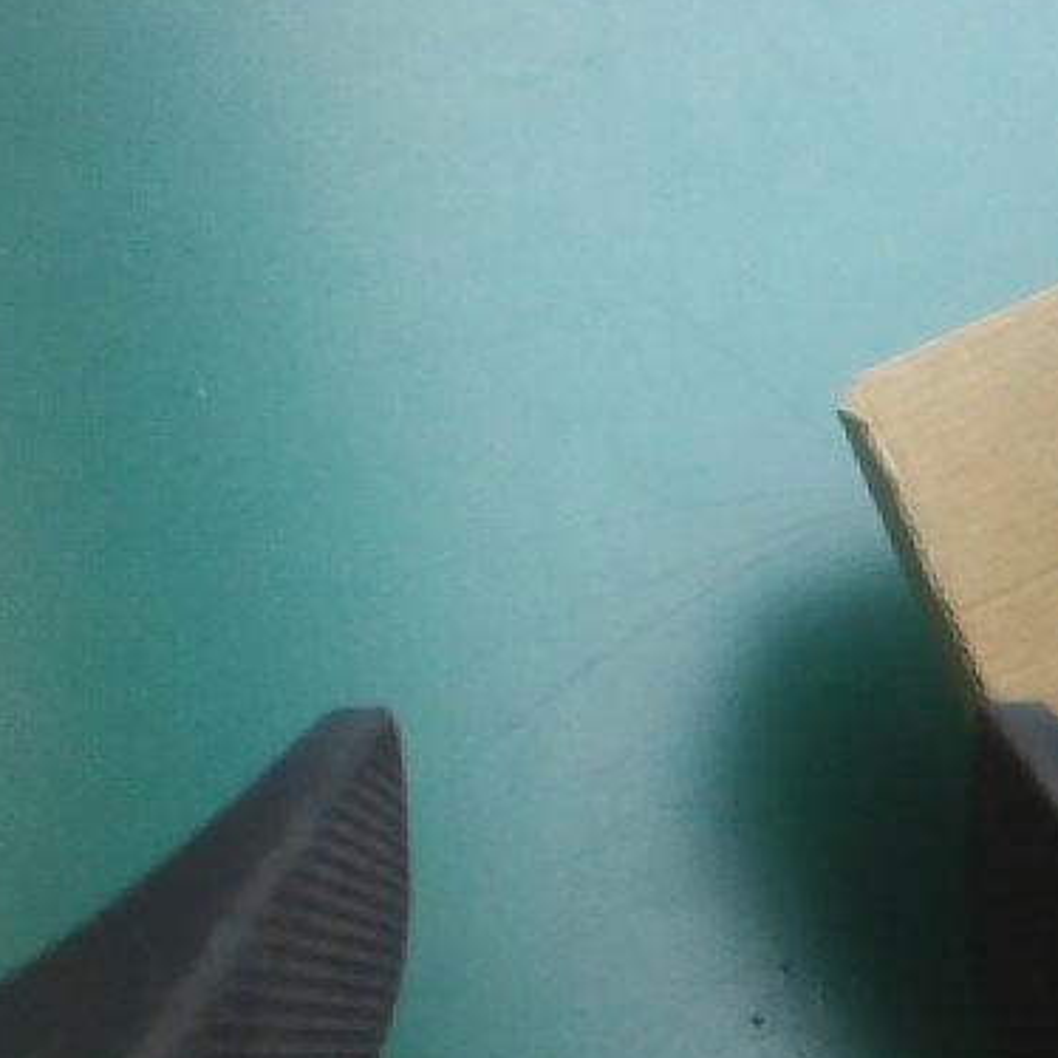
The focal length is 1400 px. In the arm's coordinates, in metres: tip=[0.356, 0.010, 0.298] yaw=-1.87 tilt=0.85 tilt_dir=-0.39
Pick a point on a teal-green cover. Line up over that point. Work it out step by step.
Teal-green cover: pixel (355, 250)
Where the gripper would land: (600, 1036)
Error right in the picture ≈ -0.072 m
Error up in the picture ≈ 0.213 m
Picture right, in the arm's axes = (cos(yaw), sin(yaw)) = (cos(-1.87), sin(-1.87)) = (-0.295, -0.956)
Picture up, in the arm's axes = (-sin(yaw), cos(yaw)) = (0.956, -0.295)
Move = error right * picture right + error up * picture up = -0.072 * (-0.295, -0.956) + 0.213 * (0.956, -0.295) = (0.225, 0.006) m
New position = tip + move = (0.356, 0.010) + (0.225, 0.006) = (0.581, 0.016) m
Length of the move = sqrt(0.225^2 + 0.006^2) = 0.225 m
Lined up already (within 0.02 m)? 0.225 >= 0.02, so no
